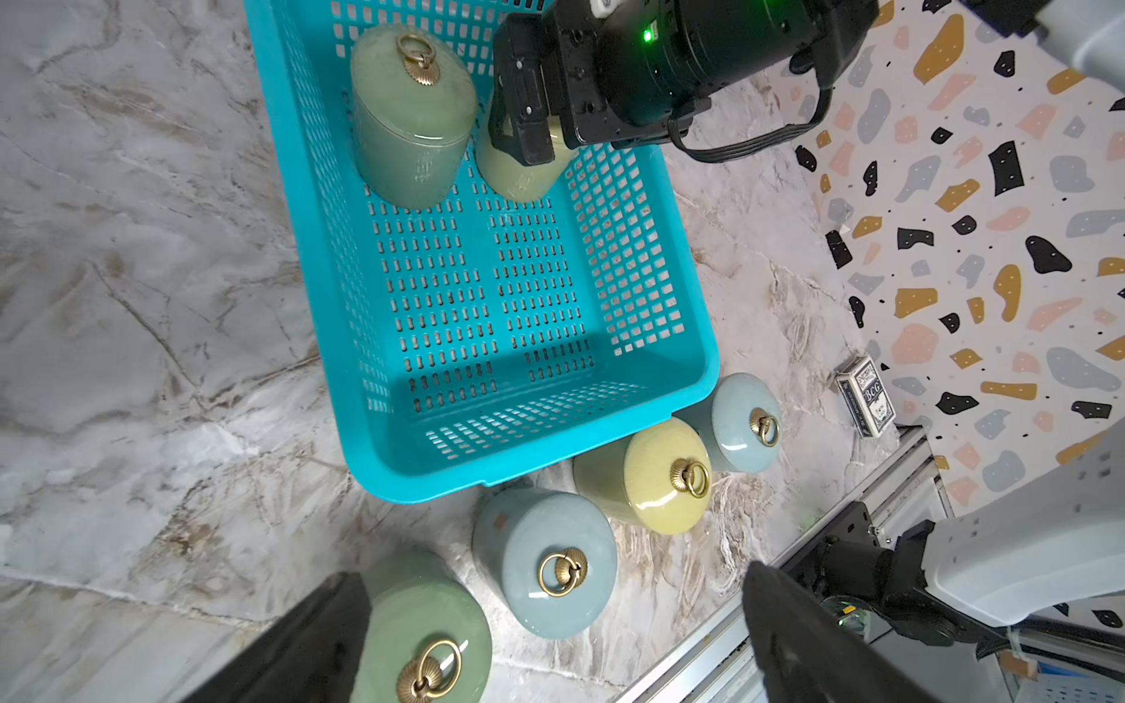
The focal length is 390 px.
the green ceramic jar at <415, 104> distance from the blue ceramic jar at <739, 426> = 0.32 meters.
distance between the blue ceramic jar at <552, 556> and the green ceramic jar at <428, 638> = 0.08 meters.
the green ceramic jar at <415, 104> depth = 0.24 meters.
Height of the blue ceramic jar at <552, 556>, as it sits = 0.10 meters.
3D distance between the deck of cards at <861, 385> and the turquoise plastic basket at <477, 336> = 0.52 meters.
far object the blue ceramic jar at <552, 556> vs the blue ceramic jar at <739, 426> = The blue ceramic jar at <739, 426>.
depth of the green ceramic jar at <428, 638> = 0.20 meters.
